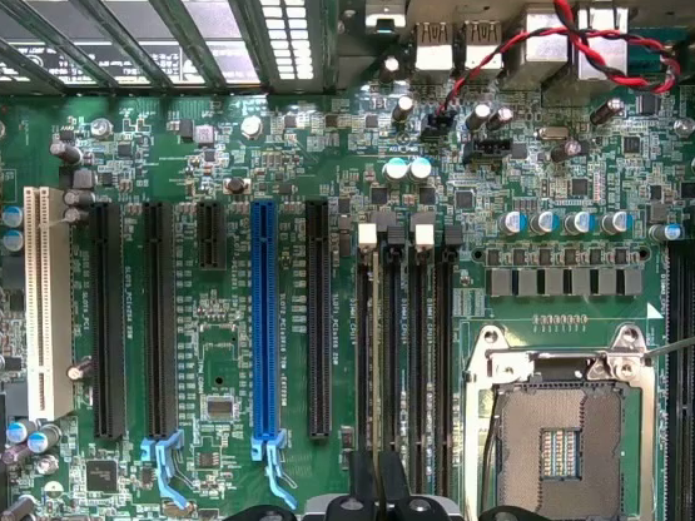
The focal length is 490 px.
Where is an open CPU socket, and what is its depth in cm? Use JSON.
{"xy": [560, 446], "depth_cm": 19.5}
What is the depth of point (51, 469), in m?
0.193
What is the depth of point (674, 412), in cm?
19.5
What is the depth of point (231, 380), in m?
0.194
